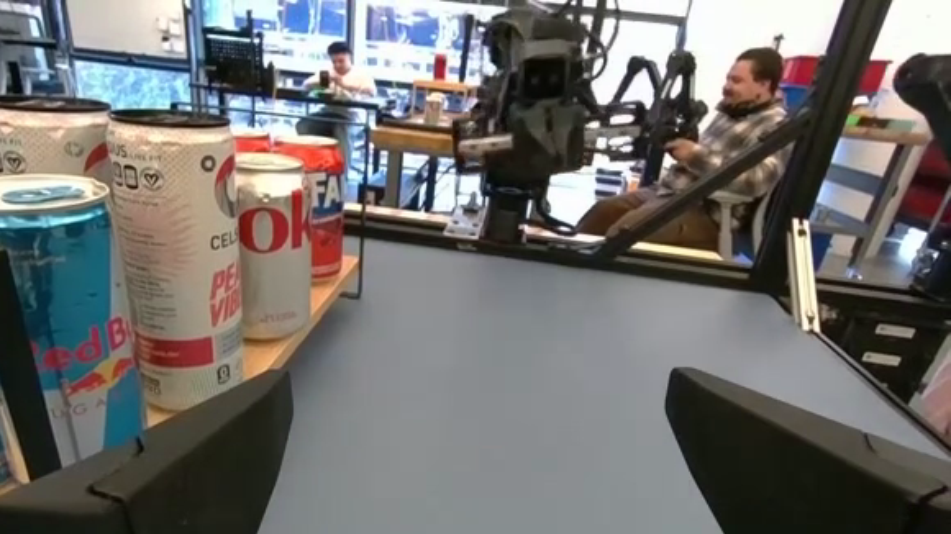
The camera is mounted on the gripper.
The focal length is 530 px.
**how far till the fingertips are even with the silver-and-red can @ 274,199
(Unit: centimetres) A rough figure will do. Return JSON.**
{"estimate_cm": 23}

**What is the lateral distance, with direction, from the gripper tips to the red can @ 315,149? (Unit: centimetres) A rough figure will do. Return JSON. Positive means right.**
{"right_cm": -11}

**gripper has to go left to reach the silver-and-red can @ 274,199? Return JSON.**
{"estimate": true}

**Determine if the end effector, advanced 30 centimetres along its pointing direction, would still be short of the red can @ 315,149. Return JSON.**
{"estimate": true}

